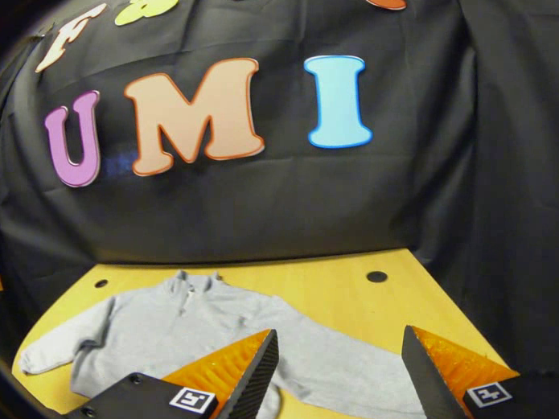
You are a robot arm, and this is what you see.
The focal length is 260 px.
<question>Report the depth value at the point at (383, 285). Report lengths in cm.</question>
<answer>56.1 cm.</answer>
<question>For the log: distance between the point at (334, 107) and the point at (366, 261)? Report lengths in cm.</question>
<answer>51.9 cm.</answer>
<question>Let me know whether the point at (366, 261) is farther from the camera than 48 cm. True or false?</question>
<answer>True.</answer>
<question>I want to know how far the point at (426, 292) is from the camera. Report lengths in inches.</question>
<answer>19.8 in.</answer>
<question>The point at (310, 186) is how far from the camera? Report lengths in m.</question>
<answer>0.716 m.</answer>
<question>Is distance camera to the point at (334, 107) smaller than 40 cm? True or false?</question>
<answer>False.</answer>
